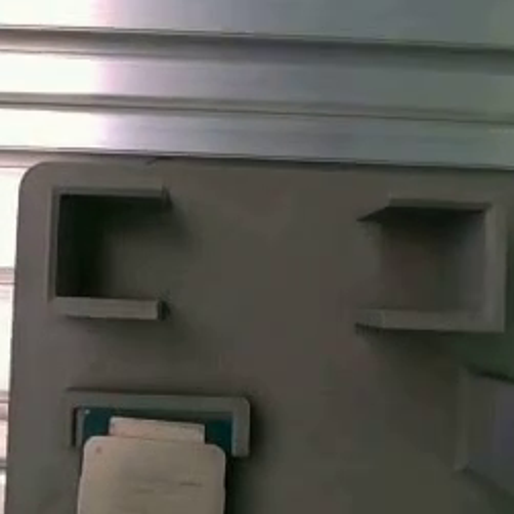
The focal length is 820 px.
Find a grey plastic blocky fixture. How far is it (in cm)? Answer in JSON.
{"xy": [441, 244], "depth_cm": 25.5}
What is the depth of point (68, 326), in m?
0.258
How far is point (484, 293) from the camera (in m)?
0.220
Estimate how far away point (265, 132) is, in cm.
26.7
